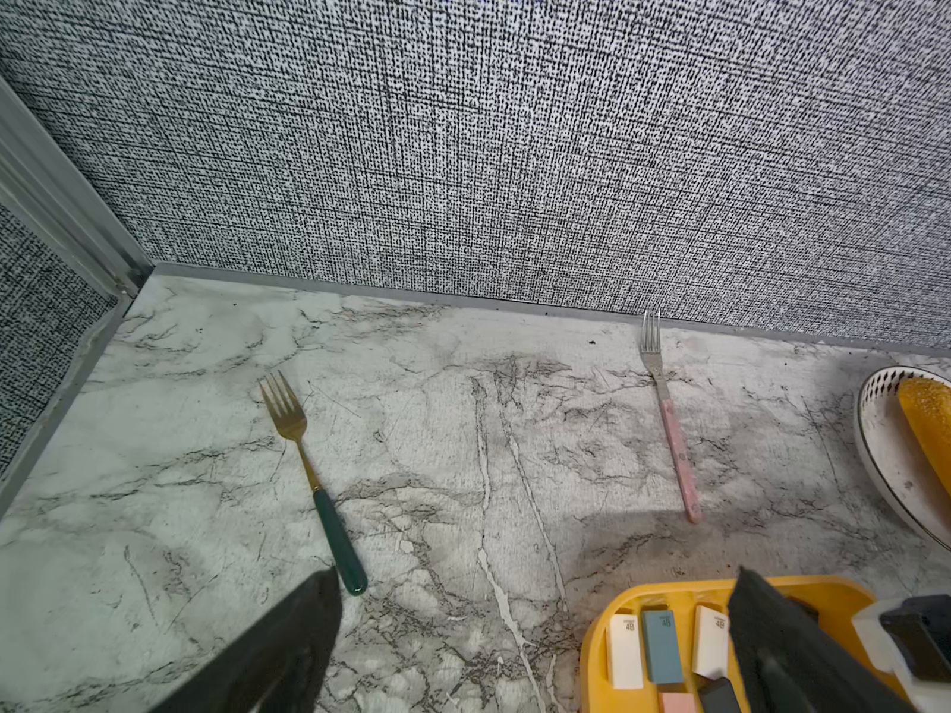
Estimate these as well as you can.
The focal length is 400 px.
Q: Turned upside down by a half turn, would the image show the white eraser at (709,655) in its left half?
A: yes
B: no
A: A: yes
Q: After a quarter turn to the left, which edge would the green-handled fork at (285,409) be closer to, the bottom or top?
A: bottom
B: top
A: A: bottom
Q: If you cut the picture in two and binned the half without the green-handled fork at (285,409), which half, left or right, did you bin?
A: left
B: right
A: B: right
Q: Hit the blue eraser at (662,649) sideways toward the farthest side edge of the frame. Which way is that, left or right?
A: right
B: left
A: B: left
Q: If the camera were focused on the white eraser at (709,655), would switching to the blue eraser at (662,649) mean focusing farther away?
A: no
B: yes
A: B: yes
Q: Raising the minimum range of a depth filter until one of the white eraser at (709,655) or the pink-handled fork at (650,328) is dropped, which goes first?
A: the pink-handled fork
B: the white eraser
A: B: the white eraser
